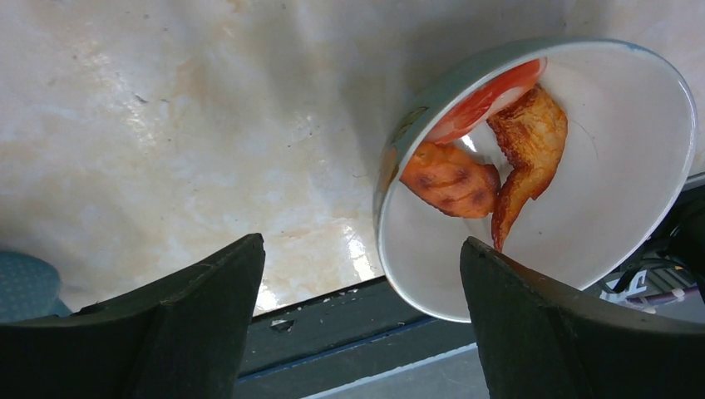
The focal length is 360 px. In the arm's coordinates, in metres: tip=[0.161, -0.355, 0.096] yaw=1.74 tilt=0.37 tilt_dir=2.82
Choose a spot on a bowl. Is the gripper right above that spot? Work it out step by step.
Bowl: pixel (620, 91)
Where the gripper would land: (333, 160)
Offset right in the picture ≈ 0.132 m
Offset up in the picture ≈ 0.050 m
Picture right, in the arm's axes = (cos(yaw), sin(yaw)) = (cos(1.74), sin(1.74)) = (-0.168, 0.986)
Picture up, in the arm's axes = (-sin(yaw), cos(yaw)) = (-0.986, -0.168)
Move = offset right × picture right + offset up × picture up = 0.132 × (-0.168, 0.986) + 0.050 × (-0.986, -0.168) = (-0.071, 0.122) m
New position = tip + move = (0.161, -0.355) + (-0.071, 0.122) = (0.090, -0.233) m
Length of the move = √((-0.071)² + 0.122²) = 0.141 m
Lined up (within 0.02 m)? 0.141 ≥ 0.02, so no
